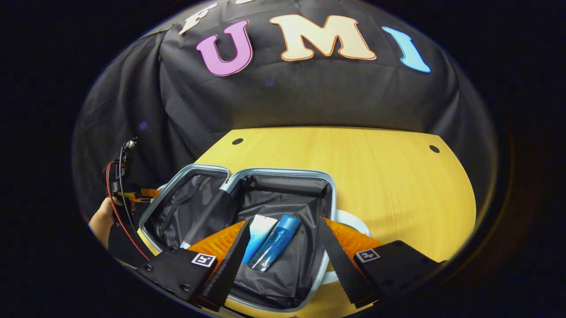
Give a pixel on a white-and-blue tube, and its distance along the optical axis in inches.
(258, 234), 10in

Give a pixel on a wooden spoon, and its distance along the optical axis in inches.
wooden spoon not found

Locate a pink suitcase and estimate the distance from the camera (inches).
can't see any pink suitcase

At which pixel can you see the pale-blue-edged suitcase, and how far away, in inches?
(283, 174), 12in

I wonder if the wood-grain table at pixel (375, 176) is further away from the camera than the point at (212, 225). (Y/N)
Y

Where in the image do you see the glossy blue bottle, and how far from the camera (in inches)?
(275, 243), 9in

